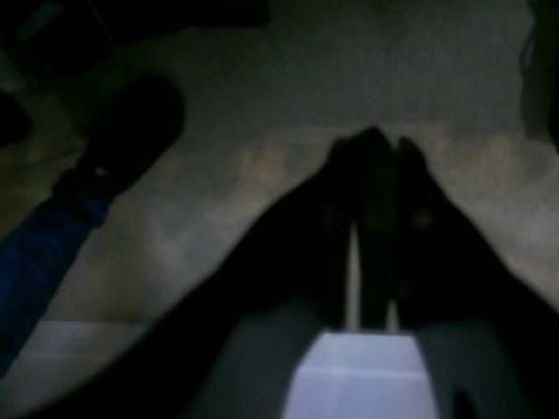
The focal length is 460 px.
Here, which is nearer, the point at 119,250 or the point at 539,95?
the point at 539,95

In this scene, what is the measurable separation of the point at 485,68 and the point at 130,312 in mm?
1040

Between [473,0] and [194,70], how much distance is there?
42.5 cm

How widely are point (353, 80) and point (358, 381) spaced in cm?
61.9

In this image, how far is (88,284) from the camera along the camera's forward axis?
121.1 centimetres

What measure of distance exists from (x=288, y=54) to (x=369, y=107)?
14.6 centimetres

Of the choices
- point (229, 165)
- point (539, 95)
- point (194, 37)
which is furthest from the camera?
point (229, 165)

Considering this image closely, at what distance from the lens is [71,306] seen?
1.306 meters

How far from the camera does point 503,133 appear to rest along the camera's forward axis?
0.660m

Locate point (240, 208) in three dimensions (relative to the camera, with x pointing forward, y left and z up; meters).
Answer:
(0.923, 0.070, 0.003)

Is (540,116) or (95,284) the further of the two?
(95,284)

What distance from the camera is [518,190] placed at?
2.351 ft

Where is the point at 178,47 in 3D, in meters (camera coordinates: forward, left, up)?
(0.722, 0.146, 0.244)

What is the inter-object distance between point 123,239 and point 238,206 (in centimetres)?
29.4

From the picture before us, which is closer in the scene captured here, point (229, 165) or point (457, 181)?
point (457, 181)

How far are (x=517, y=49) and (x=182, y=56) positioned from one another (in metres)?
0.492

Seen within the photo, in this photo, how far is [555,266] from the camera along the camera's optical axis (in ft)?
2.612

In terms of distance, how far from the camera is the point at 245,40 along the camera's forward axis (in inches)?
26.92

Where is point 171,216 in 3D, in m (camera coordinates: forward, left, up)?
(0.986, 0.211, -0.014)

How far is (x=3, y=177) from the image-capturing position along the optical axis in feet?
3.318

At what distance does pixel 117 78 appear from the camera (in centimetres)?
78.8

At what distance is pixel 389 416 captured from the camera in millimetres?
910

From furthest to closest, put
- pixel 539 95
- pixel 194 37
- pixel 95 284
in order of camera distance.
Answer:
pixel 95 284 > pixel 194 37 > pixel 539 95
